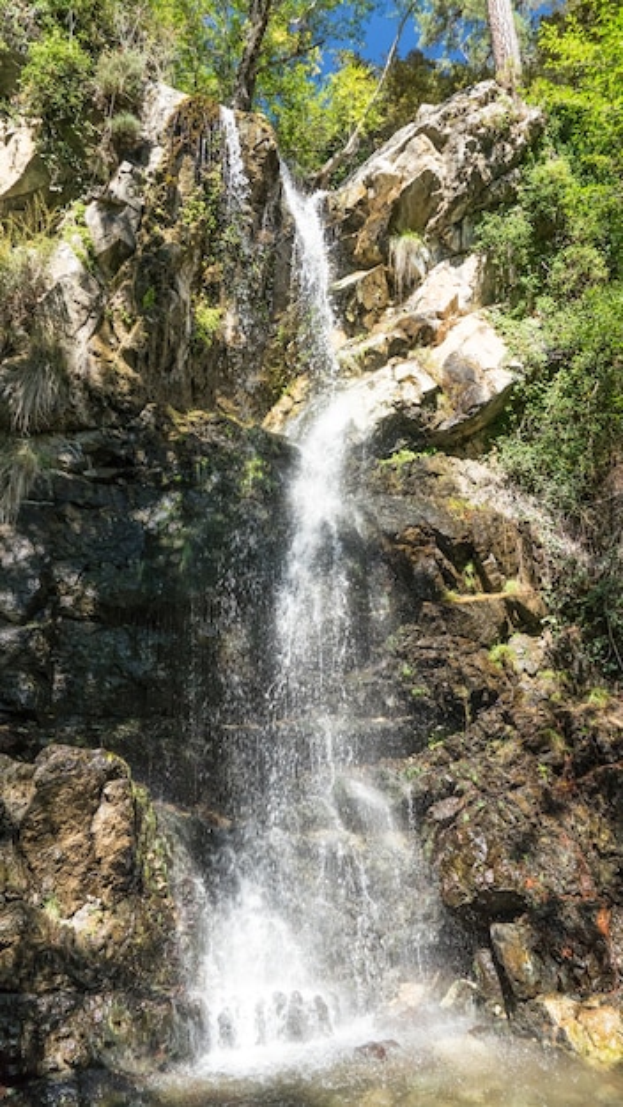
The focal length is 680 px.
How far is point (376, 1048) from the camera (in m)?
4.801
